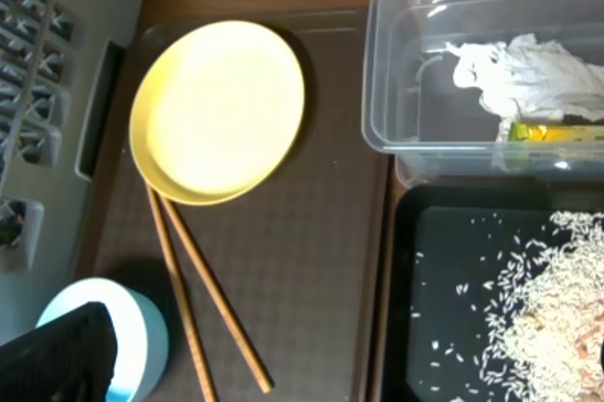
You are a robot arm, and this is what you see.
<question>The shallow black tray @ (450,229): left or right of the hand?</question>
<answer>right</answer>
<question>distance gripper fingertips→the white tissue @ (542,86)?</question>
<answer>33.6 cm</answer>
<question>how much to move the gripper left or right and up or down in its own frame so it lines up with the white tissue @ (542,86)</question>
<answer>right by 14.4 cm, down by 3.0 cm</answer>
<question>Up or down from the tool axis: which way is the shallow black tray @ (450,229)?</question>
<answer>down</answer>
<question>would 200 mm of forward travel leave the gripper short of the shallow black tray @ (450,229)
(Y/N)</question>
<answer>Y</answer>
